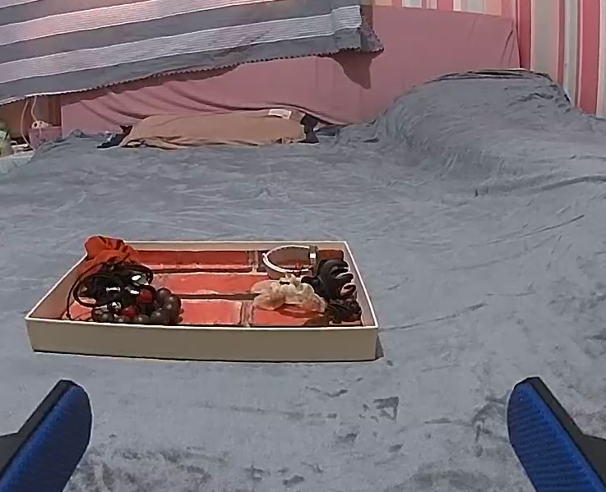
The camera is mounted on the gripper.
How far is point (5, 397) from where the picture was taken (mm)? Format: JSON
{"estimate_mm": 358}
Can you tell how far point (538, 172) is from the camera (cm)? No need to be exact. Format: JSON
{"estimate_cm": 82}
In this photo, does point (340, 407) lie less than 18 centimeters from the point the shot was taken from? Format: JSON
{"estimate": false}
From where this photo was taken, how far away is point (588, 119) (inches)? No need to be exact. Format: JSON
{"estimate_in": 54}
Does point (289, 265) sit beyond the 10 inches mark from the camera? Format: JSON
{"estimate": true}
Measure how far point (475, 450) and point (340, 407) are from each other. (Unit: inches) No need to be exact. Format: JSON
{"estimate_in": 4}
